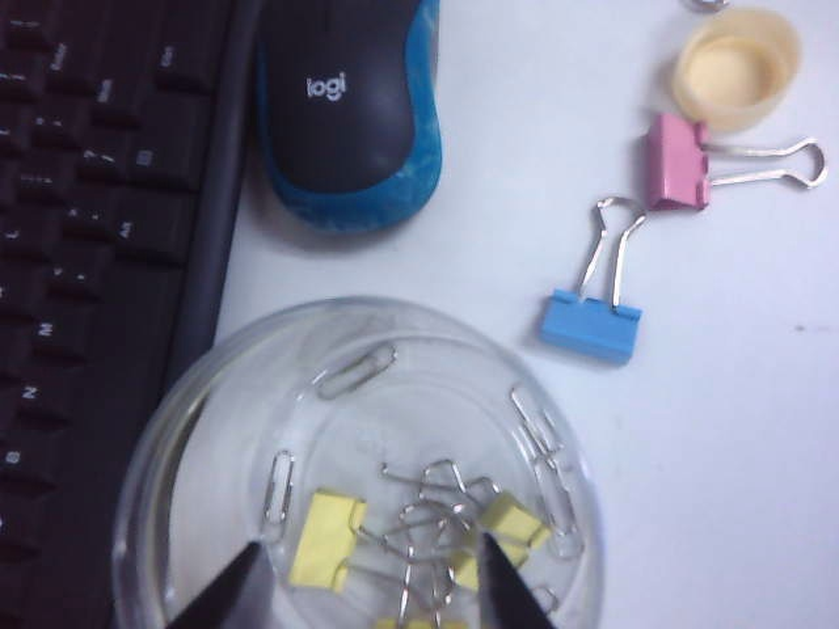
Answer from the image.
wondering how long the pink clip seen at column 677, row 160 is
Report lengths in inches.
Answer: 1.0 in
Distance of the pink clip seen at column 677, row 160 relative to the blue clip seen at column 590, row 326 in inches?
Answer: 2.1 in
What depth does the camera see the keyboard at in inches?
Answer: 7.6 in
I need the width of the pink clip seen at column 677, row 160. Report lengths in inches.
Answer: 0.7 in
